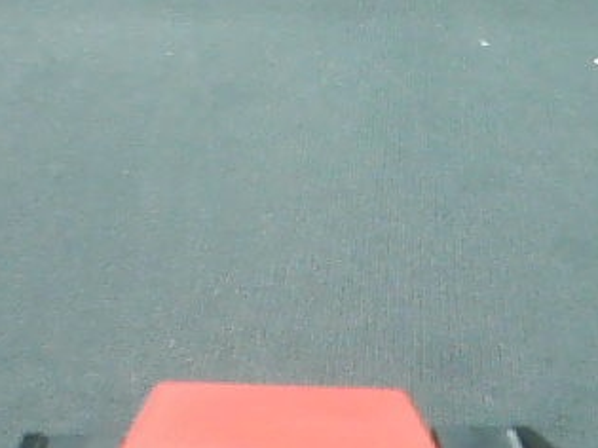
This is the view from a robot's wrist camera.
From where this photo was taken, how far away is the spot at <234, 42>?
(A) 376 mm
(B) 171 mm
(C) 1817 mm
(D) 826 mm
(D)
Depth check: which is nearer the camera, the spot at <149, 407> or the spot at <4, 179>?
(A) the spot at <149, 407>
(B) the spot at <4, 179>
(A)
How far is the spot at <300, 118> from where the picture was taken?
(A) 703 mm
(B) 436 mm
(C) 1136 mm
(A)
